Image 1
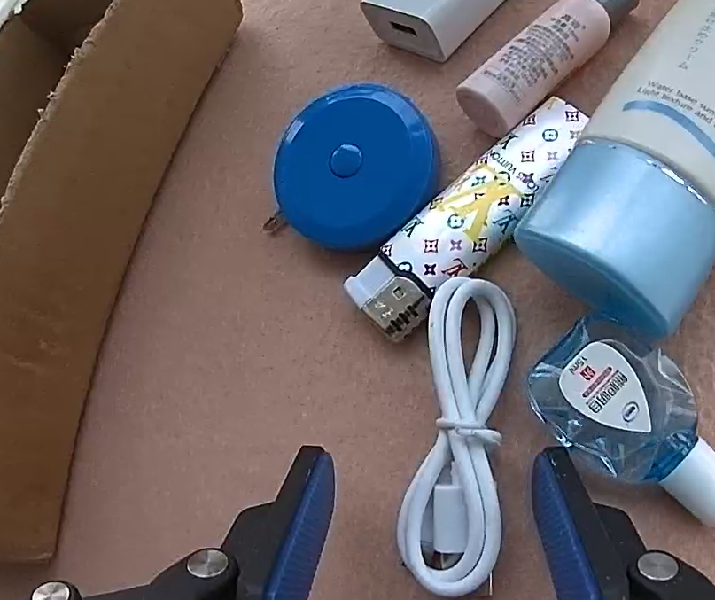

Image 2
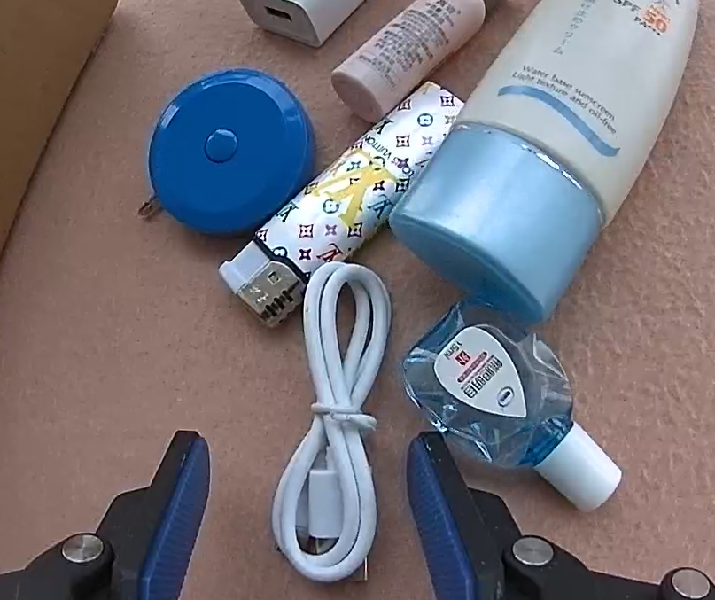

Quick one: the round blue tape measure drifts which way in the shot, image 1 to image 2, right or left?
Left.
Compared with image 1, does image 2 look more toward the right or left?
Right.
